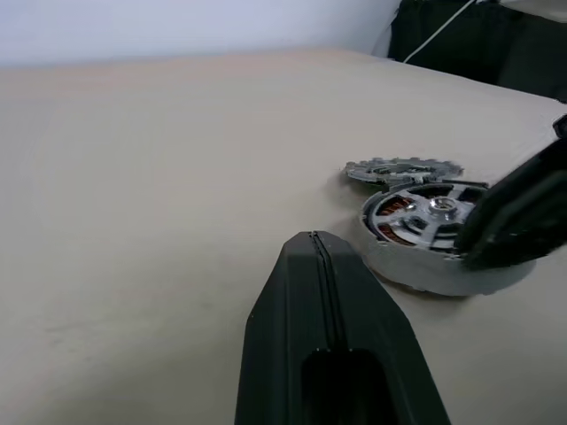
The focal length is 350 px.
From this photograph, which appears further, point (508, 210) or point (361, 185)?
point (361, 185)

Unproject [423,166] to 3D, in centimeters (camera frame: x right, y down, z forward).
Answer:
(10.3, -3.4, 25.7)

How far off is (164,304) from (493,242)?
0.493 feet

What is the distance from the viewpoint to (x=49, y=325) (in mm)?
155

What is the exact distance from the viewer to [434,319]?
170 mm

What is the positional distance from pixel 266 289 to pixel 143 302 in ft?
0.385

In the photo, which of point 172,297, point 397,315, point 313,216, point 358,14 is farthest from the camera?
point 358,14

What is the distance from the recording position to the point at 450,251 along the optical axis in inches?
6.60

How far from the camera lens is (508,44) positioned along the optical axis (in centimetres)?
83.6

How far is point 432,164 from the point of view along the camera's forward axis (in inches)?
10.45

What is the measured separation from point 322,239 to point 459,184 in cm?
17.6

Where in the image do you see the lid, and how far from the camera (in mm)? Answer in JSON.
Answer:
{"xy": [405, 169], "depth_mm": 255}

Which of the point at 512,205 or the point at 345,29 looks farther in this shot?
the point at 345,29

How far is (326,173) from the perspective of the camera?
29.1 centimetres

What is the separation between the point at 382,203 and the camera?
0.210 m

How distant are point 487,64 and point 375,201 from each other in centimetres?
88.1

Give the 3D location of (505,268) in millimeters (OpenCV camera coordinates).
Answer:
(102, 25, 159)

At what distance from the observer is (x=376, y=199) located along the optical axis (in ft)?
0.699
